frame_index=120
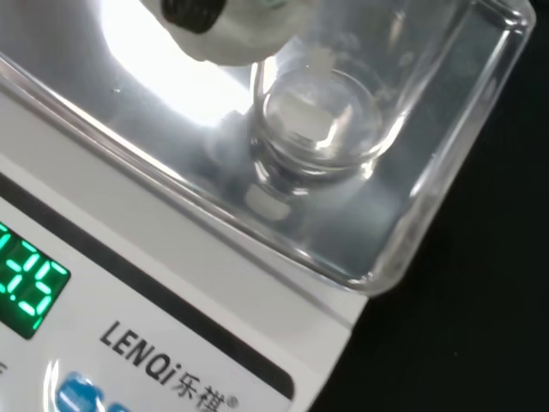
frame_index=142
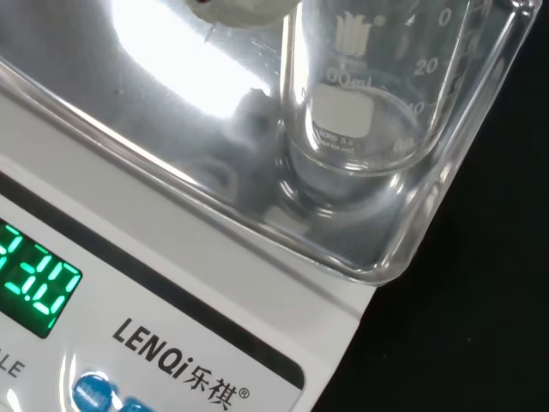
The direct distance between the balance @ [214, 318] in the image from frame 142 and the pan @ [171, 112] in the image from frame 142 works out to 68 millimeters.
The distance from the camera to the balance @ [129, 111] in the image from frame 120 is 165 millimeters.
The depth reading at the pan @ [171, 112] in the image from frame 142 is 172 millimeters.
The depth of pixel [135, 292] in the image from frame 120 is 163 millimeters.
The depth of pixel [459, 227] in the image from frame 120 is 258 millimeters.
